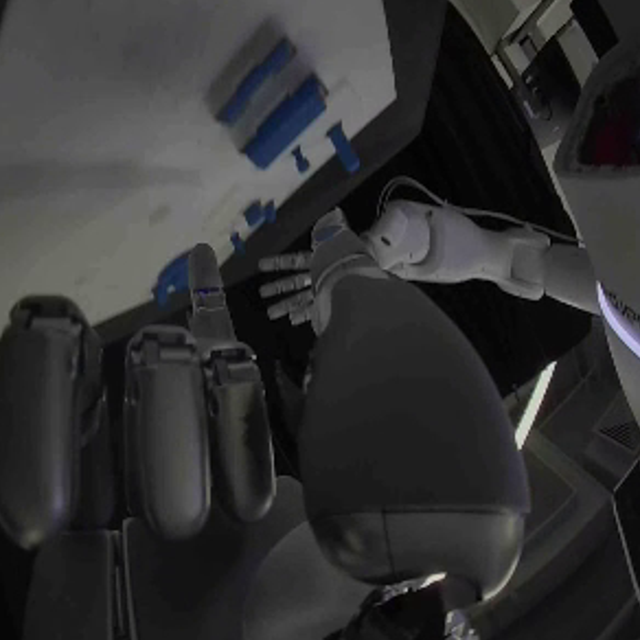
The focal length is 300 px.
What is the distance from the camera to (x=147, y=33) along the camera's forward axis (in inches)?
3.23

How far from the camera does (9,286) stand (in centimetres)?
10.5

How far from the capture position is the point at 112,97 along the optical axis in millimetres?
93

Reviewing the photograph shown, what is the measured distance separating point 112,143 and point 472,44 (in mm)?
1567

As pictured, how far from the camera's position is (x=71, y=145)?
0.092 metres

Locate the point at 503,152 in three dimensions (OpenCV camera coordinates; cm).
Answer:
(86.1, -59.7, 115.5)

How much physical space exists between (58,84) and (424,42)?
13.10 inches

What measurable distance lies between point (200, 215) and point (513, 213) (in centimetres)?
138.8

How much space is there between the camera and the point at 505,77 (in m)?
1.127

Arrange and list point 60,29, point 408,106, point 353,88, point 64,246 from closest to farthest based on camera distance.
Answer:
1. point 60,29
2. point 64,246
3. point 353,88
4. point 408,106

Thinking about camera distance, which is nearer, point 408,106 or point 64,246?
point 64,246

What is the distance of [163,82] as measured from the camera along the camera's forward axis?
0.358 feet

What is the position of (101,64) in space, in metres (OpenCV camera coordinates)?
(-0.081, -0.080, 0.076)

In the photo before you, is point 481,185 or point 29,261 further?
point 481,185

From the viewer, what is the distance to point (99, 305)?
0.234 metres

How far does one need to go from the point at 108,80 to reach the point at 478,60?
156.3 centimetres

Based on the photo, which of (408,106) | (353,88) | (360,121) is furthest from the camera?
(408,106)

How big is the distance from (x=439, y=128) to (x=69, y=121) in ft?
4.736

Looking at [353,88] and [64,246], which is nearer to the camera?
[64,246]

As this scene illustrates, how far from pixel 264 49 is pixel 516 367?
5.780 ft

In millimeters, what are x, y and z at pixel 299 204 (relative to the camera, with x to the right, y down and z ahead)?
(-34, -160, 499)

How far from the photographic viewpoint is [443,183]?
4.109 feet

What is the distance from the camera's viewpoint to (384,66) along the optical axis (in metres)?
0.254
